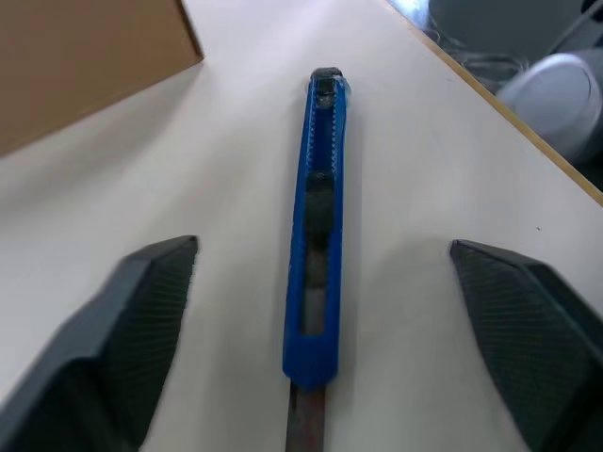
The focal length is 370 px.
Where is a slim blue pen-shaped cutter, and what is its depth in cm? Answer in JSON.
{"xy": [311, 346], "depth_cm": 8.7}
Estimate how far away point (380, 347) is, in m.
0.096
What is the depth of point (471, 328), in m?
0.095
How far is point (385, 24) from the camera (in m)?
0.195
